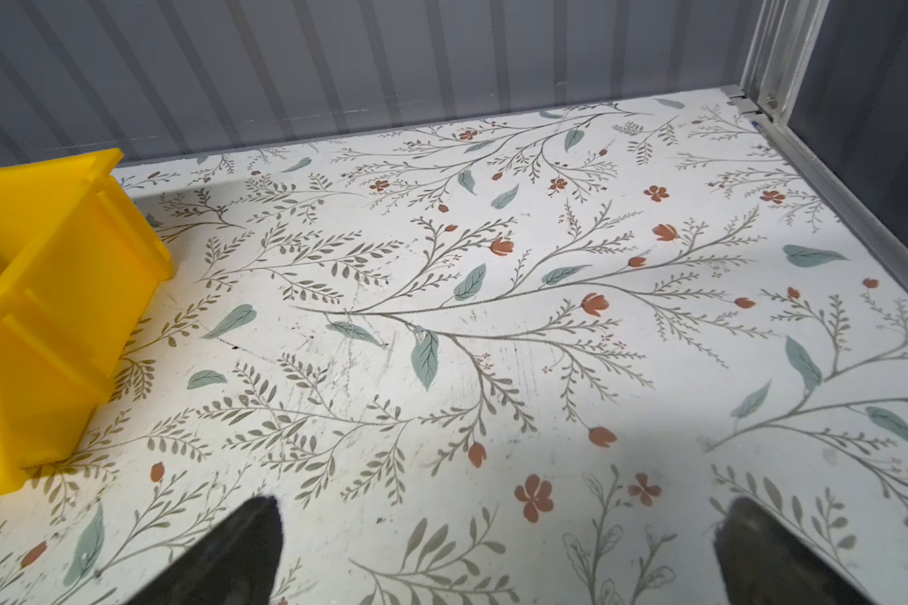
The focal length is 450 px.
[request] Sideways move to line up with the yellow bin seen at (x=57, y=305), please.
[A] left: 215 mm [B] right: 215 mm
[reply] [A] left: 215 mm
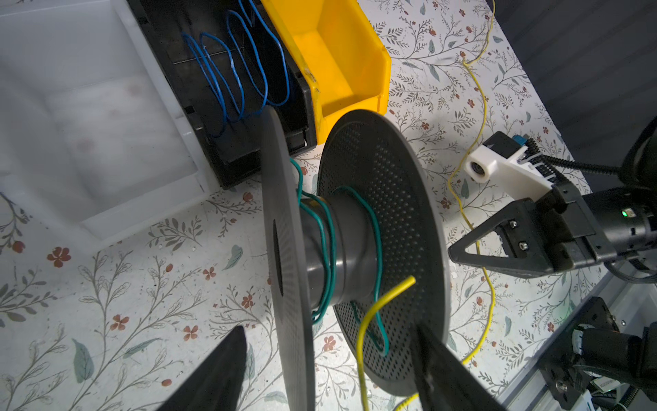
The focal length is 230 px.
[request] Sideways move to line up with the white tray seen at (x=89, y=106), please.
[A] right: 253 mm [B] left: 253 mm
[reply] [B] left: 253 mm
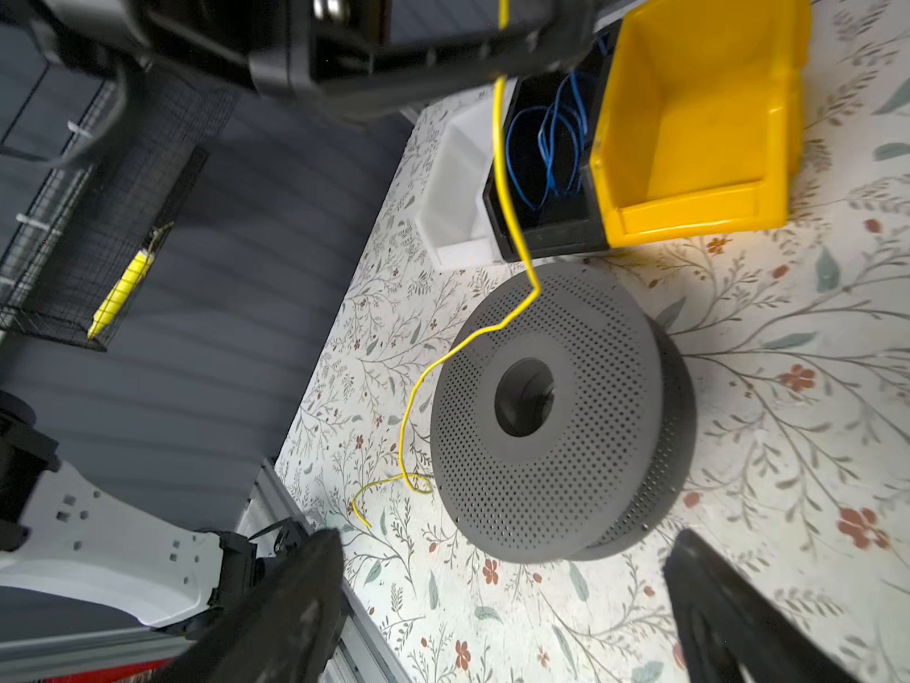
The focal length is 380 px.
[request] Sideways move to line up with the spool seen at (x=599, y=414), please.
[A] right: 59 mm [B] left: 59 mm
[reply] [A] right: 59 mm
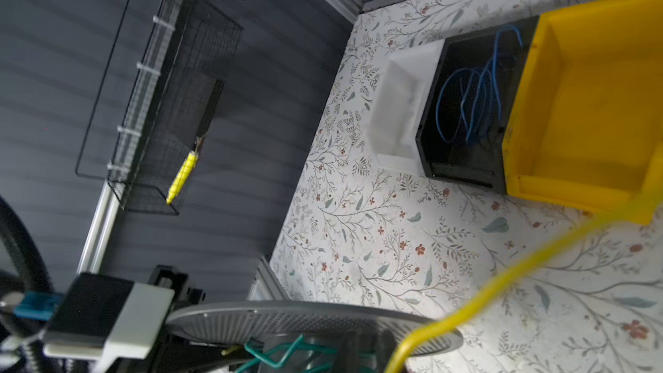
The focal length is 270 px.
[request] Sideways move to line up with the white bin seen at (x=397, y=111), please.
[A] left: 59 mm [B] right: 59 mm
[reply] [B] right: 59 mm
